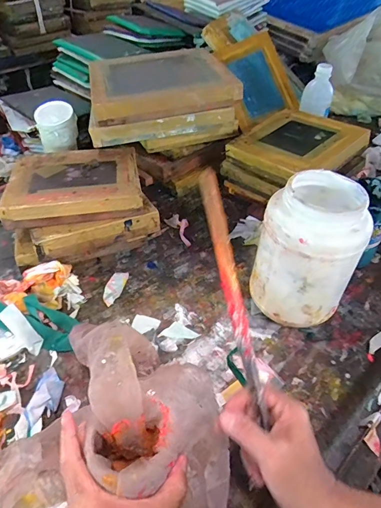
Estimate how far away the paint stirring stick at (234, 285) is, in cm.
40.1
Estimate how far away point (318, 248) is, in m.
0.55
